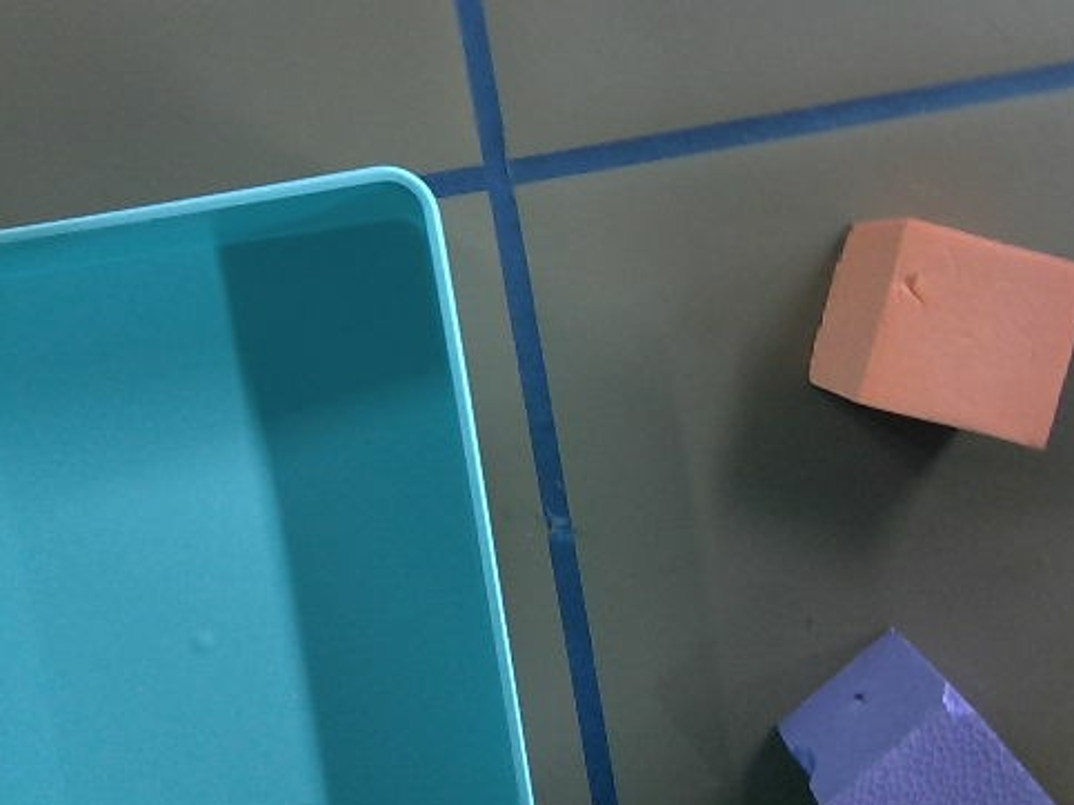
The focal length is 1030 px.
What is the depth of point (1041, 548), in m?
0.40
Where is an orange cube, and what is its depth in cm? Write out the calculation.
Pixel: (946, 330)
Opposite edges: (828, 295), (1070, 361)
Span in the image = √((1070 - 828)² + (361 - 295)²) = 251 px
Real span ≈ 8.2 cm
Depth = focal length × real span / span in the image = 1030 × 8.2 / 251 = 33.6 cm
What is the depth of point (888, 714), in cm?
36.2
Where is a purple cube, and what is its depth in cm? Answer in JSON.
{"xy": [915, 748], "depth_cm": 34.4}
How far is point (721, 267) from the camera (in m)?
0.39
